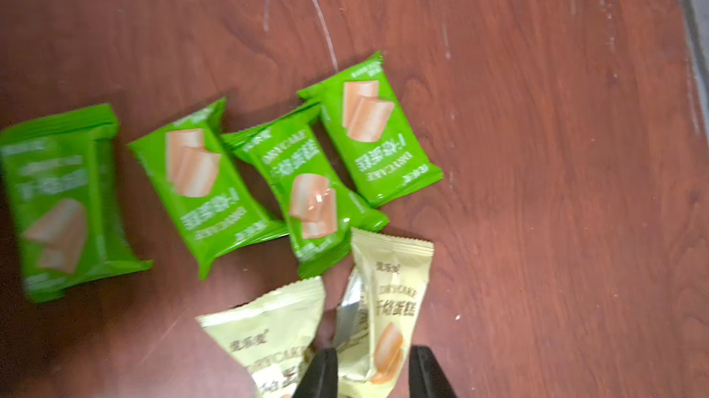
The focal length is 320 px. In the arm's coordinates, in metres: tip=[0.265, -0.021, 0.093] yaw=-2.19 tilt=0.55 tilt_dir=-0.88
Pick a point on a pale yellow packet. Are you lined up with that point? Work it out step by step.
Pale yellow packet: at (392, 260)
Spot straight below the gripper: (357, 299)
Error right in the picture ≈ 0.016 m
Error up in the picture ≈ 0.021 m
Picture right, in the arm's axes = (cos(yaw), sin(yaw)) = (cos(-2.19), sin(-2.19)) = (-0.580, -0.814)
Picture up, in the arm's axes = (-sin(yaw), cos(yaw)) = (0.814, -0.580)
Move = error right · picture right + error up · picture up = 0.016 · (-0.580, -0.814) + 0.021 · (0.814, -0.580) = (0.008, -0.025) m
New position = tip + move = (0.265, -0.021) + (0.008, -0.025) = (0.273, -0.046) m
Length of the move = √(0.008² + (-0.025)²) = 0.026 m
Lined up (within 0.02 m)? 0.026 ≥ 0.02, so no
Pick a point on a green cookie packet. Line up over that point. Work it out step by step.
Green cookie packet: at (57, 149)
Spot straight below the gripper: (357, 299)
Error right in the picture ≈ -0.141 m
Error up in the picture ≈ 0.068 m
Picture right, in the arm's axes = (cos(yaw), sin(yaw)) = (cos(-2.19), sin(-2.19)) = (-0.580, -0.814)
Picture up, in the arm's axes = (-sin(yaw), cos(yaw)) = (0.814, -0.580)
Move = error right · picture right + error up · picture up = -0.141 · (-0.580, -0.814) + 0.068 · (0.814, -0.580) = (0.137, 0.075) m
New position = tip + move = (0.265, -0.021) + (0.137, 0.075) = (0.402, 0.054) m
Length of the move = √(0.137² + 0.075²) = 0.156 m
Lined up already (within 0.02 m)? 0.156 ≥ 0.02, so no
